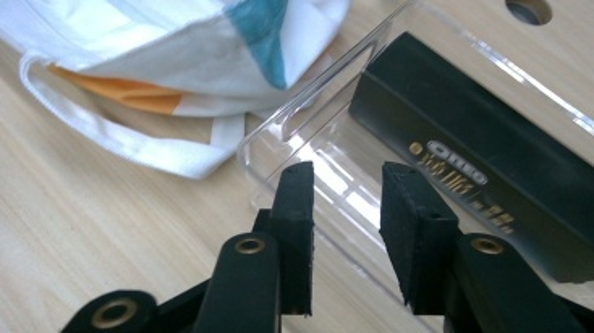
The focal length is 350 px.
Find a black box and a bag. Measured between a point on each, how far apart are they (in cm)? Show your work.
Black box: at (577, 223), depth ≈ 19.3 cm
Bag: at (186, 44), depth ≈ 17.9 cm
Offset in the image plane ≈ 23.1 cm
Depth offset = 19.3 − 17.9 = 1.4 cm
Distance = √(offset in the image plane² + depth offset²) = √(23.1² + 1.4²) = 23.1 cm
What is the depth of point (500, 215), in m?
0.225
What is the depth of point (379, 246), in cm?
23.5
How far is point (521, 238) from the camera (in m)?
0.227
